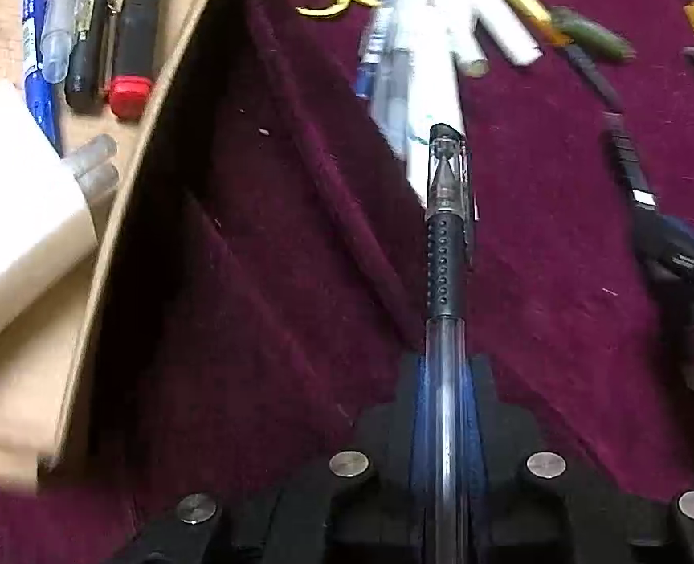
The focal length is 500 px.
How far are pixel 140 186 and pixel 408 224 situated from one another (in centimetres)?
8.6

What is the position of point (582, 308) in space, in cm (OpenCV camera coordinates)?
(9.4, 1.2, 18.2)

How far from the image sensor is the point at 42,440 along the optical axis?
0.098 meters

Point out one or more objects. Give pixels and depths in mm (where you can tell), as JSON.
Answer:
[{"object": "cardboard box", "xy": [141, 133], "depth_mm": 100}, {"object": "clear gel pen", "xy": [447, 246]}]

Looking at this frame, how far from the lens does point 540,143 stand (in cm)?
21.0

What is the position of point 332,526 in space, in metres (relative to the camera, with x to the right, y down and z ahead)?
(-0.003, 0.037, 0.069)

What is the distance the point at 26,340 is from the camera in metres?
0.105

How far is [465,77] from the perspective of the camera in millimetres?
208

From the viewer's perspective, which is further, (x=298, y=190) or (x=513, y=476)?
(x=298, y=190)

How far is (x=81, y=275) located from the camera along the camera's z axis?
0.377 ft

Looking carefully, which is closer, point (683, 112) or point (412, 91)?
point (412, 91)

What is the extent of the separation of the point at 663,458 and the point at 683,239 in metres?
0.094

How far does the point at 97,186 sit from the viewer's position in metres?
0.109

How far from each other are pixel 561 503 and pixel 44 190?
11.6cm

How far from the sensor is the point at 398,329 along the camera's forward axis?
14.7 centimetres

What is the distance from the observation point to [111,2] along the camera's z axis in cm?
14.6

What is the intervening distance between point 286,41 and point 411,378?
138 mm

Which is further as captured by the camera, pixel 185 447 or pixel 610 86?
pixel 610 86
